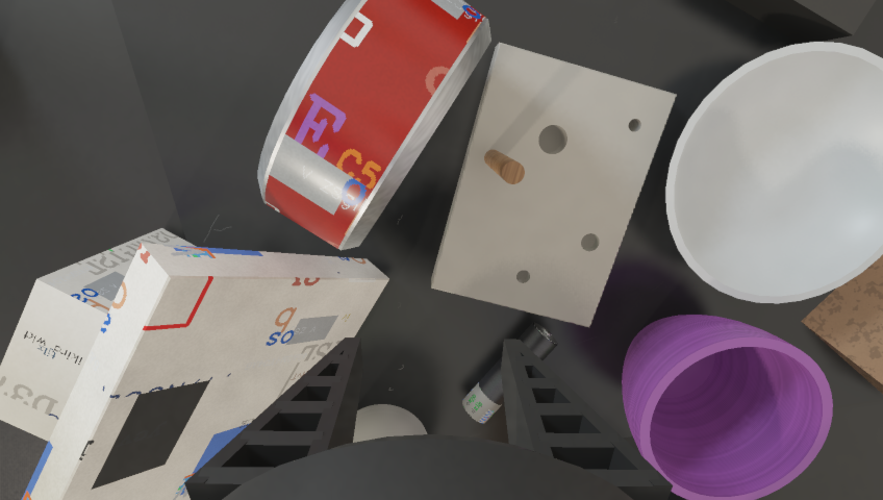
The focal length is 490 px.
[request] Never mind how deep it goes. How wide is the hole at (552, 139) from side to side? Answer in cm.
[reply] 1 centimeter
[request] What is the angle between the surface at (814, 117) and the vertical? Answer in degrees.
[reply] 68 degrees
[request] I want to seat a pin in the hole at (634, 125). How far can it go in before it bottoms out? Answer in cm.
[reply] 1 centimeter
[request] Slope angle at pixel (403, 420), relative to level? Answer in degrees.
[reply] 78 degrees
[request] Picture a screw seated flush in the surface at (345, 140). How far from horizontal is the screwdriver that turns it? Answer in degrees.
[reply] 81 degrees
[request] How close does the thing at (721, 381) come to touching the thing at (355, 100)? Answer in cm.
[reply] 11 centimeters
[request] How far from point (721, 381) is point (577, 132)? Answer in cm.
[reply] 13 centimeters
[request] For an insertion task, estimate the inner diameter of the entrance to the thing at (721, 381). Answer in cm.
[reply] 6 centimeters
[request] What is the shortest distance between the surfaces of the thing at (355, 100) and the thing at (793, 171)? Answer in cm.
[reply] 8 centimeters
